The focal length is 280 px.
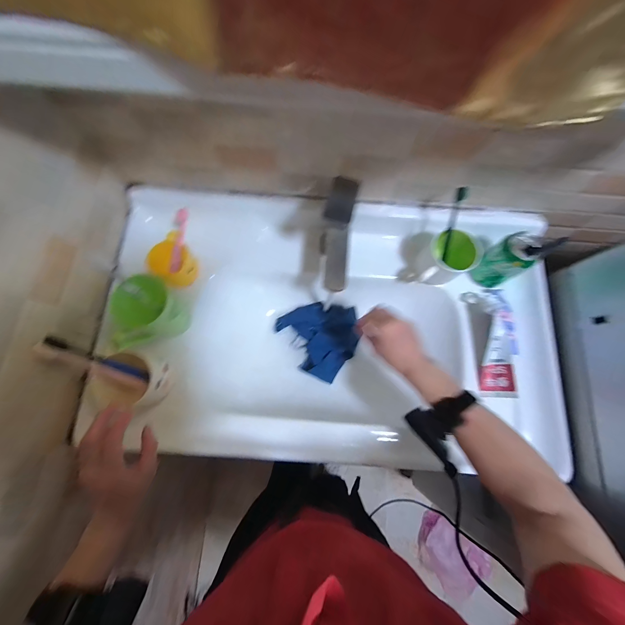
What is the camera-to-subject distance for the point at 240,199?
1.766ft

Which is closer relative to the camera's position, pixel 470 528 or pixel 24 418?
pixel 24 418

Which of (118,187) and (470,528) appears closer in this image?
(118,187)

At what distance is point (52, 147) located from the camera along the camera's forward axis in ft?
1.22

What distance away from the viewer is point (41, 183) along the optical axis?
0.36m

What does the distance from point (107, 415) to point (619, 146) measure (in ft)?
2.51

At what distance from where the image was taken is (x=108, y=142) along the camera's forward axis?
1.498 ft

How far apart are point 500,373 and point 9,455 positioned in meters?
0.74

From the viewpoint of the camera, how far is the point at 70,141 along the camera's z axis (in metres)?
0.40

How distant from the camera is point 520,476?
0.30 m

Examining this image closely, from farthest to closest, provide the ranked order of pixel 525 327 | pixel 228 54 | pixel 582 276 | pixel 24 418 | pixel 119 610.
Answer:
1. pixel 525 327
2. pixel 582 276
3. pixel 24 418
4. pixel 119 610
5. pixel 228 54

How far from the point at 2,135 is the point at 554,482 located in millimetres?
698

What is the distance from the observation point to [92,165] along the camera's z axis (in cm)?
43.9

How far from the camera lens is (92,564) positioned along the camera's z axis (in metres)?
0.31

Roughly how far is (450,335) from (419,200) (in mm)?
264

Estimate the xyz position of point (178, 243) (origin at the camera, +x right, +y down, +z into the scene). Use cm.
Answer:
(-22.9, -11.8, 47.6)

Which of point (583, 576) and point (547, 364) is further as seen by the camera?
point (547, 364)

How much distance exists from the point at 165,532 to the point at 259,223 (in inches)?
35.53

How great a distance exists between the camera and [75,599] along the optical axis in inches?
11.46

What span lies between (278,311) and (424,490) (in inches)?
36.93

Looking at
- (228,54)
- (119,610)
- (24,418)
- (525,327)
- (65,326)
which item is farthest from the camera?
(525,327)

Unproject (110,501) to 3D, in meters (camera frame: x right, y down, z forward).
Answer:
(-0.227, 0.213, 0.314)

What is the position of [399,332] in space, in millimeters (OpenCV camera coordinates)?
(128, 30, 411)
